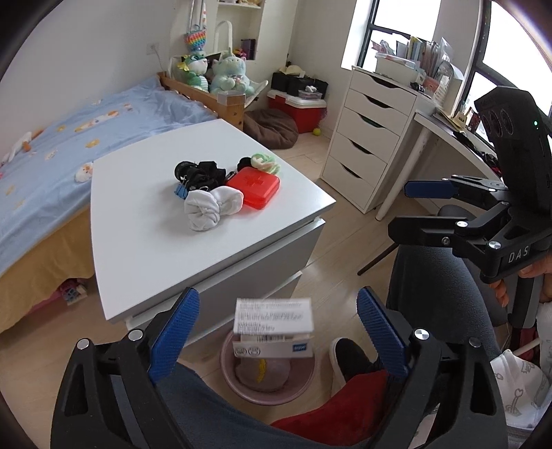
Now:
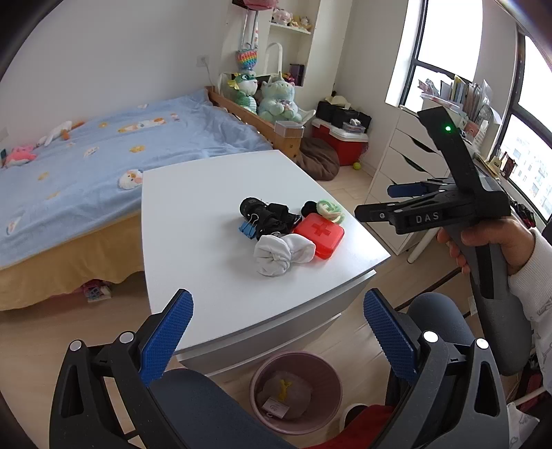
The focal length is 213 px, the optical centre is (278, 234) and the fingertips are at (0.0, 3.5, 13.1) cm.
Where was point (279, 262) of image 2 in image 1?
[207, 214]
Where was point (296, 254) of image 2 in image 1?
[224, 205]
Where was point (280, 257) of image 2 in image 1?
[207, 209]
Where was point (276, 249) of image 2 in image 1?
[202, 202]
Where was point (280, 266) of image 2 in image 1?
[209, 219]
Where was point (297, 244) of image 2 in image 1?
[224, 194]
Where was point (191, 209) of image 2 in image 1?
[133, 183]
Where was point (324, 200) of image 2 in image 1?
[258, 154]
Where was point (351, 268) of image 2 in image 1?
[290, 216]
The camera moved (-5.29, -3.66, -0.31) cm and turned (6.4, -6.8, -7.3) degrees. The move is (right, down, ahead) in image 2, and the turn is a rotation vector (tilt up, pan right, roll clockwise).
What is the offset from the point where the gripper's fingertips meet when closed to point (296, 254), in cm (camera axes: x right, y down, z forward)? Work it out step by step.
Same point in image 1: (224, 205)
Lens distortion: small
Corrected for the turn = (224, 205) rotated by (-6.4, 6.8, 7.3) degrees = (253, 224)
Disparity in x = 253 - 296 = -43 px
Pixels from centre = 253 - 278 = -25 px
Depth = (focal length * move right - pixels from centre * move ahead) / disparity = (213 * (-5.29) - (-25) * (-0.31)) / (-43) = (-1126.77 - 7.75) / (-43) = -1134.52 / (-43) = 26.4 cm
Right of the camera = (x - centre x) * depth / focal length = (296 - 278) * 26.4 / 213 = 2.2 cm
Down from the camera = (y - centre y) * depth / focal length = (254 - 234) * 26.4 / 213 = 2.5 cm
From the fingertips = (right, down, depth) - fingertips = (2.2, 2.5, 26.4) - (0.0, 3.5, 13.1) = (2.2, -1.0, 13.3) cm
Between the fingers? no
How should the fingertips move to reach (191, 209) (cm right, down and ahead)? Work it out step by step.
Same point in image 1: (133, 183)
Lens distortion: too large to triangulate
Depth ≈ 32.1 cm
Right of the camera ≈ -14.0 cm
Down from the camera ≈ -4.0 cm
From the fingertips = (right, down, depth) - fingertips = (-14.0, -4.0, 32.1) - (0.0, 3.5, 13.1) = (-14.0, -7.5, 19.0) cm
Between the fingers? no
